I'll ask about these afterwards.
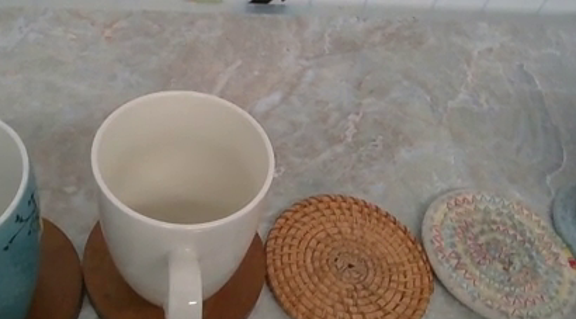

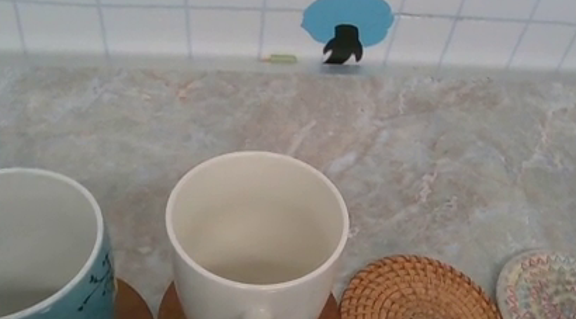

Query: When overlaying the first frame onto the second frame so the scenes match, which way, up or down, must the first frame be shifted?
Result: down
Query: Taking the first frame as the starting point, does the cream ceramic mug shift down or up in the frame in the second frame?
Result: down
